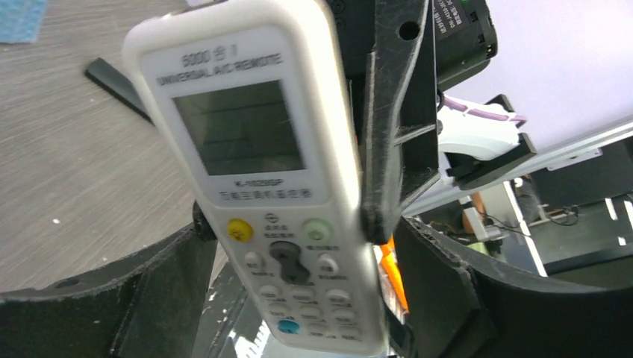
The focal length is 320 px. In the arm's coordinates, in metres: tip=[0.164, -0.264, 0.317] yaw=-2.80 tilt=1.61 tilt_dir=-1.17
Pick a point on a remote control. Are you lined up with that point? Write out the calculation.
Remote control: pixel (231, 61)
Spot straight below the gripper: (309, 219)
Gap right in the picture: about -0.080 m
Gap up in the picture: about -0.026 m (measured parallel to the ground, though from here the point appears above the landing spot)
Picture right, in the arm's axes = (cos(yaw), sin(yaw)) = (cos(-2.80), sin(-2.80)) = (-0.942, -0.335)
Picture up, in the arm's axes = (-sin(yaw), cos(yaw)) = (0.335, -0.942)
Move = gap right * picture right + gap up * picture up = -0.080 * (-0.942, -0.335) + (-0.026) * (0.335, -0.942) = (0.067, 0.051) m
New position = tip + move = (0.164, -0.264) + (0.067, 0.051) = (0.231, -0.213) m
Distance to move = sqrt(0.067^2 + 0.051^2) = 0.084 m
Lined up (within 0.02 m)? 0.084 >= 0.02, so no
